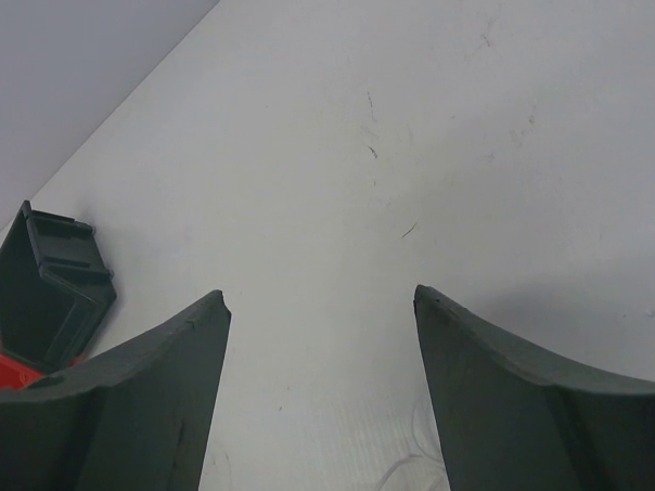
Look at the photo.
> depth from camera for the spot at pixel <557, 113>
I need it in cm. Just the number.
23.4
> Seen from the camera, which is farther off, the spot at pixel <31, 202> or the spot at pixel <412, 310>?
spot at pixel <31, 202>
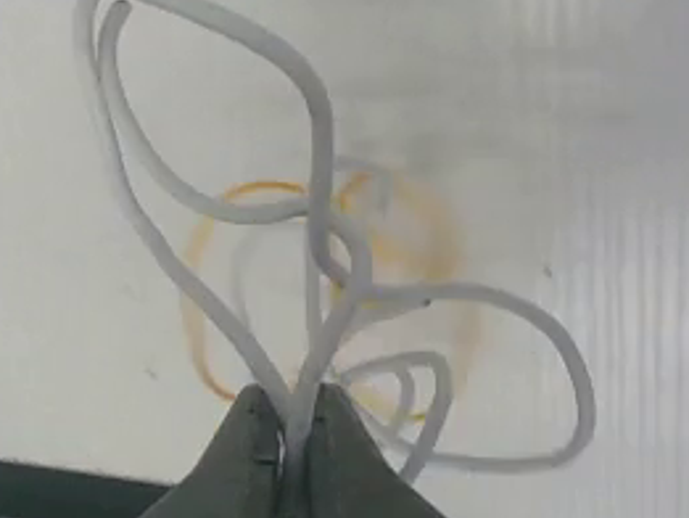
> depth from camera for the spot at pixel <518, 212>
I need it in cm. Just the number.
27.9
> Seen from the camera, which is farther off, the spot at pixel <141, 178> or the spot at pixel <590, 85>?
spot at pixel <141, 178>
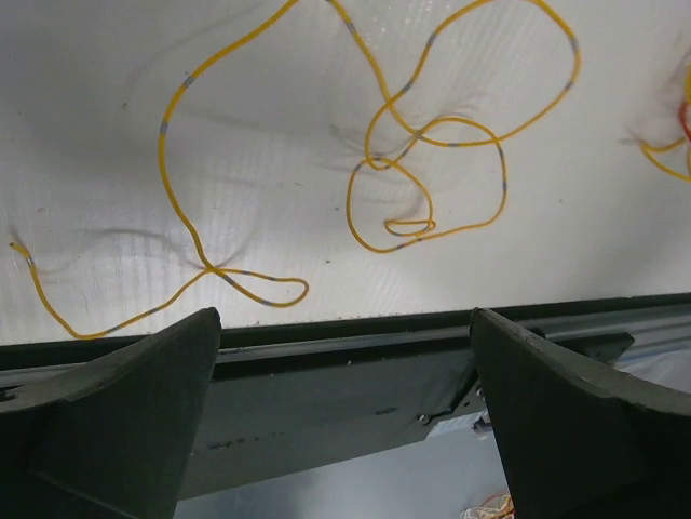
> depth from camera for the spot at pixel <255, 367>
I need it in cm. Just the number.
22.8
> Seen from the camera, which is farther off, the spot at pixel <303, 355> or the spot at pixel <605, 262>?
spot at pixel <605, 262>
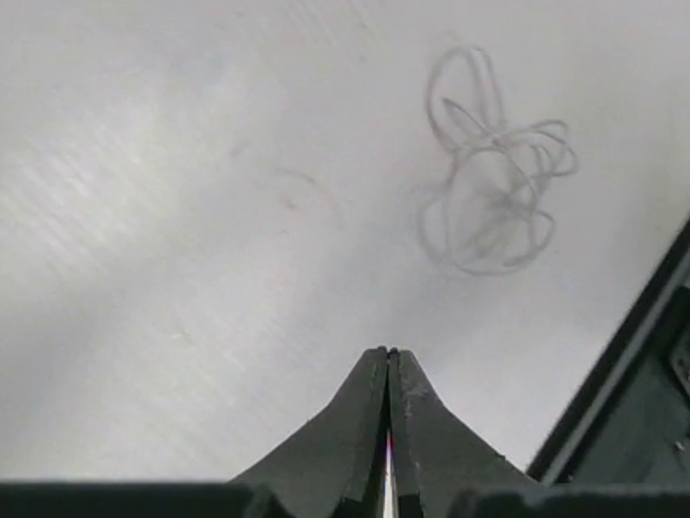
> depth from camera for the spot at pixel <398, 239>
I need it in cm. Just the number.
36.8
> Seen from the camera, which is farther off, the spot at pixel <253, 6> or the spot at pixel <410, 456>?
spot at pixel <253, 6>
